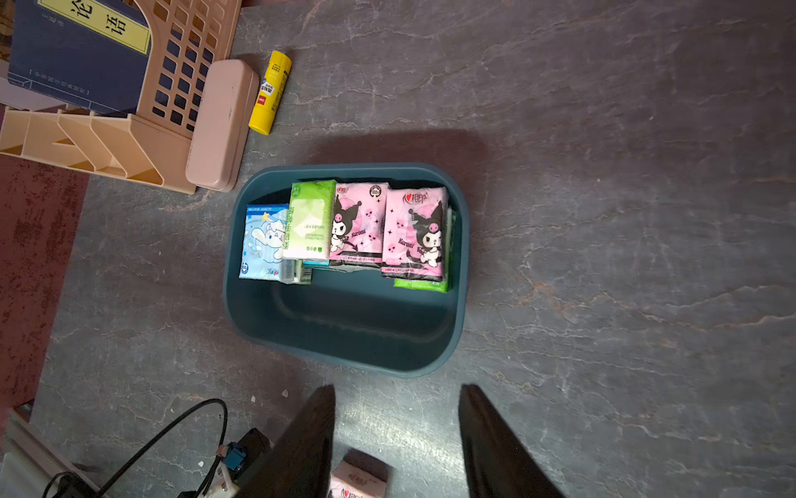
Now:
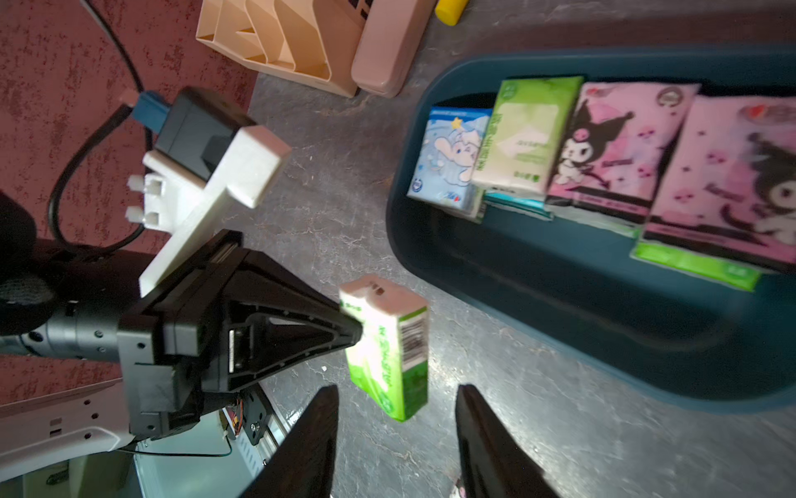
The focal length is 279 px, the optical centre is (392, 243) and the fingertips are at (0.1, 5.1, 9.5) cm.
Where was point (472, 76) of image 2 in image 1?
[273, 180]
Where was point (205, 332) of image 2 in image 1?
out of view
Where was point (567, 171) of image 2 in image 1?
[335, 242]
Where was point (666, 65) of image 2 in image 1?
[370, 173]
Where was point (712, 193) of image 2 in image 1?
[401, 244]
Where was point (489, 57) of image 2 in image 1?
[278, 169]
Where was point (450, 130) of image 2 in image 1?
[262, 222]
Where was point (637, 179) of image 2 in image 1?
[370, 242]
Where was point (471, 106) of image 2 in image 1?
[274, 203]
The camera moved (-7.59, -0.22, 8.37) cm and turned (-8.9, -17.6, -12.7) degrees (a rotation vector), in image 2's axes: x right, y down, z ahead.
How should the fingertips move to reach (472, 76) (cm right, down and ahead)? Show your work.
Match in image 1: (273, 180)
Lens distortion: small
Without the rotation = (273, 180) rotated by (8.9, 17.6, 12.7) degrees = (382, 123)
Parallax in x = 382 − 472 = -90 px
Pixels from centre = 382 − 392 = -10 px
Depth = (focal length × move right − pixels from centre × move ahead) ÷ parallax = (279 × (-7.59) − (-10) × 8.37) ÷ (-90) = (-2117.61 − (-83.7)) ÷ (-90) = -2033.91 ÷ (-90) = 22.6 cm
Right of the camera ≈ 6.4 cm
Down from the camera ≈ -12.5 cm
From the fingertips = (right, down, depth) − fingertips = (6.4, -12.5, 22.6) − (0.1, 5.1, 9.5) = (6.3, -17.6, 13.1) cm
Is that point where the fingertips would close? no
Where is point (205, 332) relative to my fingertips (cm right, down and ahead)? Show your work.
Match in image 1: out of view, so can't triangulate
Depth ≈ 12.7 cm
Right of the camera ≈ -8.5 cm
Down from the camera ≈ 3.8 cm
From the fingertips = (right, down, depth) − fingertips = (-8.5, 3.8, 12.7) − (0.1, 5.1, 9.5) = (-8.6, -1.3, 3.2) cm
Is that point where the fingertips would close? no
